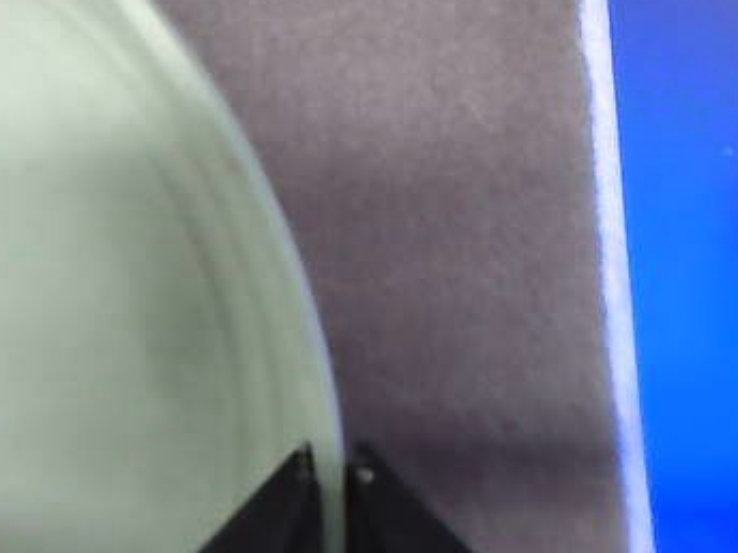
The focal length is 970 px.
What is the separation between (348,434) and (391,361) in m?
0.03

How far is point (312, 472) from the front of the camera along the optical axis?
0.12 m

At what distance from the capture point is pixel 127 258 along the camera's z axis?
158 millimetres

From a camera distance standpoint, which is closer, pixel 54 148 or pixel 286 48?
pixel 54 148

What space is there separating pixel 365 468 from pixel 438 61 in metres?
0.19

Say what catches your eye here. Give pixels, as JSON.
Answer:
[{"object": "blue strip", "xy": [704, 236]}]

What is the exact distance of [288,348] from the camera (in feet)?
0.48

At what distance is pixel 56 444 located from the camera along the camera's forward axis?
173mm

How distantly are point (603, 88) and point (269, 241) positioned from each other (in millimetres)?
131

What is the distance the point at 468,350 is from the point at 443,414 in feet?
0.07

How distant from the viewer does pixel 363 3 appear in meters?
0.29

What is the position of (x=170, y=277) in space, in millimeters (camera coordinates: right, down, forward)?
(-32, 0, 156)

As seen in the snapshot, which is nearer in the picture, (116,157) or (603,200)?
(116,157)

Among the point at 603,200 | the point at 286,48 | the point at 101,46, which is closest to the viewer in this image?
the point at 101,46

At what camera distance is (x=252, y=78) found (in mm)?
308

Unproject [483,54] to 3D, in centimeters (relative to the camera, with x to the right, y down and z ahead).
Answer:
(3.2, -6.3, 27.8)

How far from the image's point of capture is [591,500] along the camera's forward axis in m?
0.26

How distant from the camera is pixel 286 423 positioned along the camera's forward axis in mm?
149
